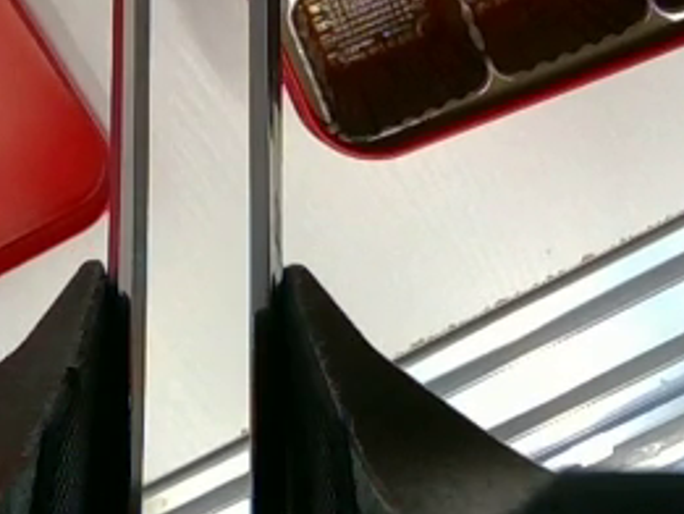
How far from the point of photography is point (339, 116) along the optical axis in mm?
269

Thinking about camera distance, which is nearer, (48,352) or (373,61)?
(48,352)

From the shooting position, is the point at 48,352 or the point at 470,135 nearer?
the point at 48,352

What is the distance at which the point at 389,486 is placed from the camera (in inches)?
3.00

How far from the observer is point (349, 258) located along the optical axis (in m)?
0.343

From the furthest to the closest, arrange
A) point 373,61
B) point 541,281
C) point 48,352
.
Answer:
point 541,281
point 373,61
point 48,352

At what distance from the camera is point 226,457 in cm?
37.5

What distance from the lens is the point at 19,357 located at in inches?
4.17

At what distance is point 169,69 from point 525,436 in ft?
0.611

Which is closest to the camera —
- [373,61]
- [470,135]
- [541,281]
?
[373,61]

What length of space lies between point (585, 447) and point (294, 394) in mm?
301

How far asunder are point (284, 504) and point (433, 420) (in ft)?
0.116

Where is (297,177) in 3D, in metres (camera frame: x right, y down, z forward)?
(-0.015, -0.026, 0.327)

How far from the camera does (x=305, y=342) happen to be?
0.114 m

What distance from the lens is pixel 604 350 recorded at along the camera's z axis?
0.374 meters

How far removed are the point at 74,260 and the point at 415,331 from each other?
0.386 ft

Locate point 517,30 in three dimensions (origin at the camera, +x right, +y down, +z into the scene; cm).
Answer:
(4.7, -6.2, 28.2)

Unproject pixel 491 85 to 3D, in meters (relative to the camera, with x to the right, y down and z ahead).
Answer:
(0.038, -0.044, 0.266)

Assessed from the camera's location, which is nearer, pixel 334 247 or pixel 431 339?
pixel 334 247

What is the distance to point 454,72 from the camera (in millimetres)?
271

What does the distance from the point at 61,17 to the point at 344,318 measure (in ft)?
0.665

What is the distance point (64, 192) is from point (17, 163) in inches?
0.68

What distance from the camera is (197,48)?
303 mm
